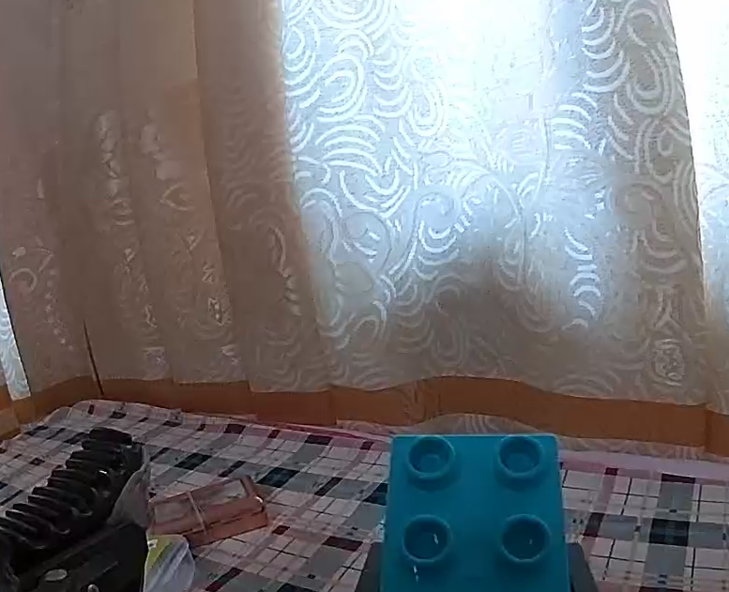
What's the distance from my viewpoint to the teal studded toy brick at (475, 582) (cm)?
8.2cm.

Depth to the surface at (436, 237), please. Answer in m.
0.411m.

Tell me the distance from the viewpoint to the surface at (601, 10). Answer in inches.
11.1in.

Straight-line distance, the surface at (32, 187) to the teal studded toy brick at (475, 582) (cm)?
63.3cm.

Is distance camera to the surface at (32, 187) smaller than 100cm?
Yes.

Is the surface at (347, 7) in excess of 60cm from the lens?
No.

